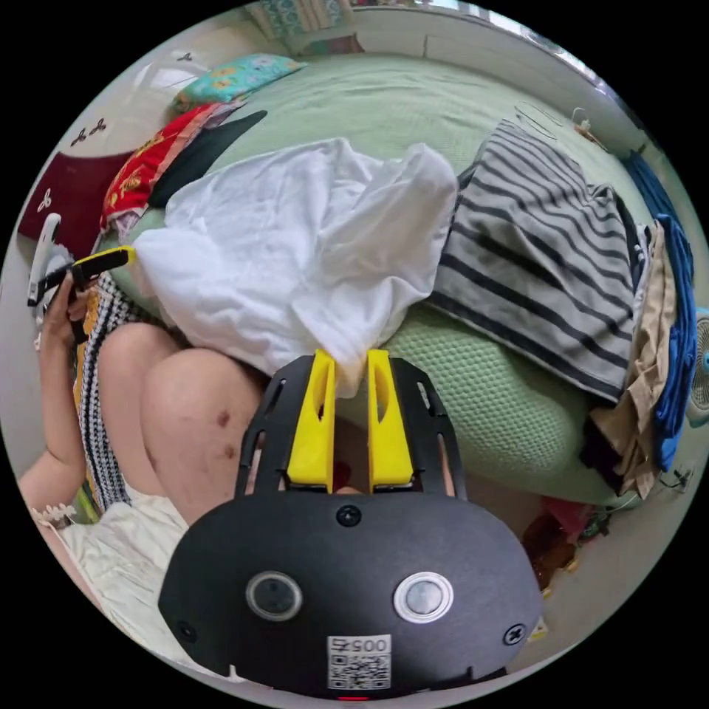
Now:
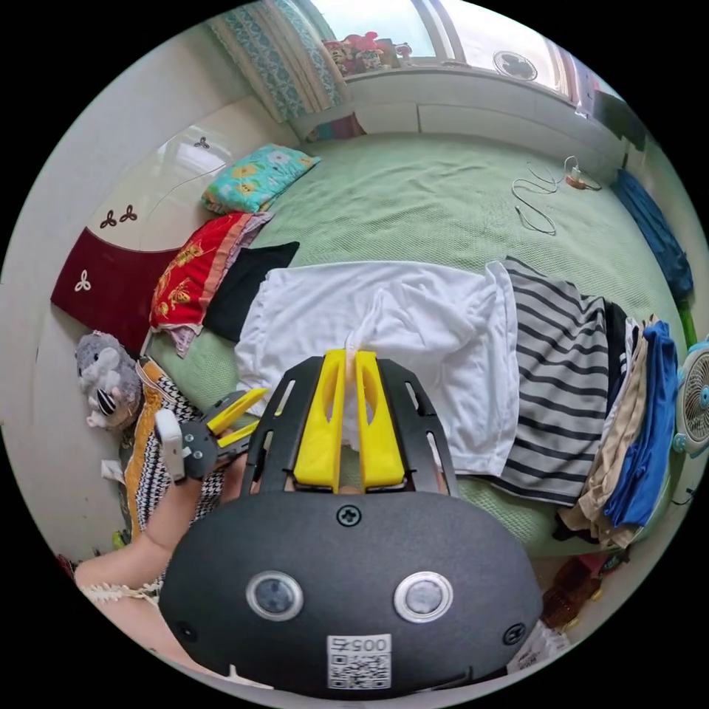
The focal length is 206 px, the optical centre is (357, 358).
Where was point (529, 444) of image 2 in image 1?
[556, 282]
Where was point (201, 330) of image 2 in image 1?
[145, 211]
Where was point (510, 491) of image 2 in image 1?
[539, 359]
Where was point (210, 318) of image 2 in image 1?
[155, 195]
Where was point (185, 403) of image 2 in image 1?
[122, 298]
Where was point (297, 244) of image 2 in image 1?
[264, 113]
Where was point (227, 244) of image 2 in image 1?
[189, 129]
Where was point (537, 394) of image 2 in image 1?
[555, 224]
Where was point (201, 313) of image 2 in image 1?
[148, 194]
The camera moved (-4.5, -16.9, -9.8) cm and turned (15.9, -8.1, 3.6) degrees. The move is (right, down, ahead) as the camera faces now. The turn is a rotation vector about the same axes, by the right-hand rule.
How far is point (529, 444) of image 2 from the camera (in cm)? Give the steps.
In image 1: (556, 282)
Lens distortion: too large to triangulate
Estimated depth ~ 21.5 cm
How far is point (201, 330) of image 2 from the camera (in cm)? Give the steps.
In image 1: (145, 211)
Lens distortion: too large to triangulate
Estimated depth ~ 55.0 cm
